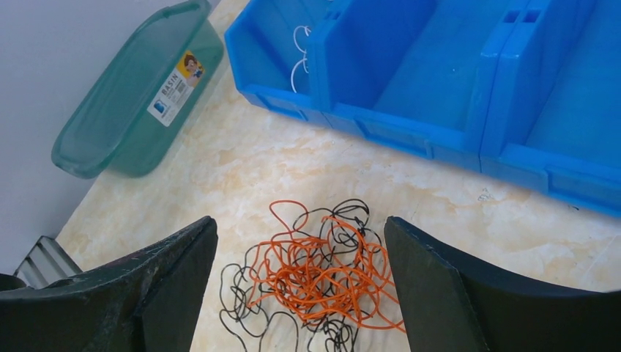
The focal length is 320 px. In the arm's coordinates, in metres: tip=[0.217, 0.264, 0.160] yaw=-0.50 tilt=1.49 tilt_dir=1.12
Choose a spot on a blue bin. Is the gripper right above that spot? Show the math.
Blue bin: at (406, 54)
Spot straight below the gripper: (378, 285)
Offset right in the picture ≈ 0.062 m
Offset up in the picture ≈ 0.258 m
Picture right, in the arm's axes = (cos(yaw), sin(yaw)) = (cos(-0.50), sin(-0.50)) = (0.878, -0.479)
Picture up, in the arm's axes = (-sin(yaw), cos(yaw)) = (0.479, 0.878)
Move = offset right × picture right + offset up × picture up = 0.062 × (0.878, -0.479) + 0.258 × (0.479, 0.878) = (0.178, 0.197) m
New position = tip + move = (0.217, 0.264) + (0.178, 0.197) = (0.395, 0.461) m
Distance to move = √(0.178² + 0.197²) = 0.266 m
Lined up (within 0.02 m)? 0.266 ≥ 0.02, so no
